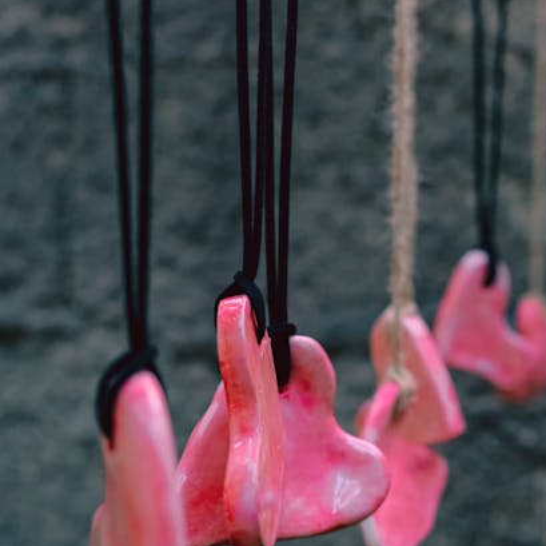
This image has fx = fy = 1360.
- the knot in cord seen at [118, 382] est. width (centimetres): 0.9
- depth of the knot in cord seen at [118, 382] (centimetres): 21.4
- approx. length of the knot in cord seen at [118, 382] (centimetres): 1.5
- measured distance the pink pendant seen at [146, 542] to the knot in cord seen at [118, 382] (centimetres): 2.6
